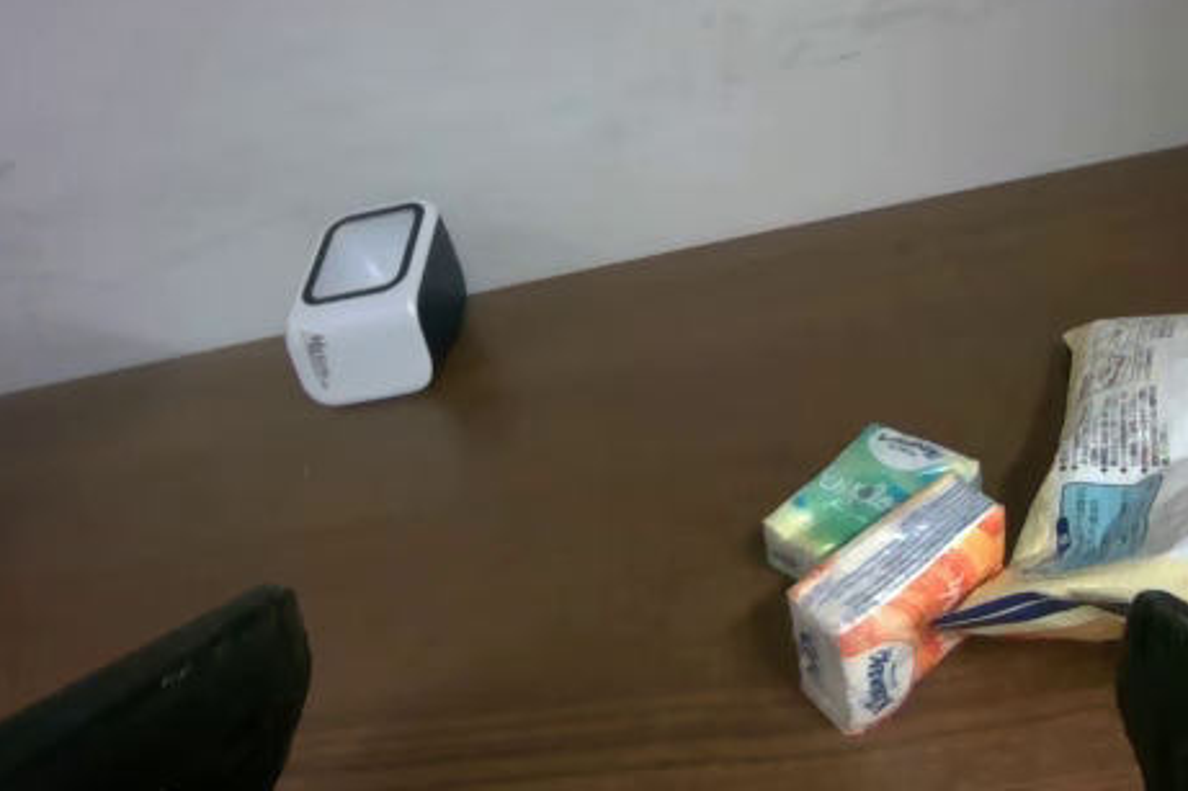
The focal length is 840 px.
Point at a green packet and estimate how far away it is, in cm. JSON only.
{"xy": [890, 465], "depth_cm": 32.9}
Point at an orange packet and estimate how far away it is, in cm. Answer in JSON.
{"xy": [867, 601], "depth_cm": 24.3}
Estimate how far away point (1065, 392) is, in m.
0.39
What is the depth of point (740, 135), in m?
0.59
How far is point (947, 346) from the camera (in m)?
0.44
